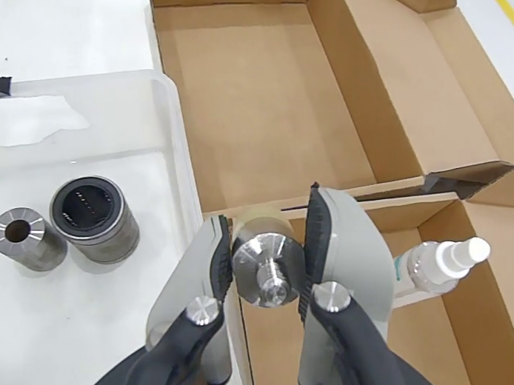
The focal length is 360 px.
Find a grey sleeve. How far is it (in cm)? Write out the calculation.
Pixel: (27, 241)
Edge pixels: (16, 261), (42, 217)
Apparent span = √((42 - 16)² + (261 - 217)²) = 51 px
Actual span ≈ 3.6 cm
Depth = focal length × actual span / apparent span = 360 × 3.6 / 51 = 25.4 cm
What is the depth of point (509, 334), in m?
0.284
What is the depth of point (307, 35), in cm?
45.2
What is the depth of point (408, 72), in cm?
40.1
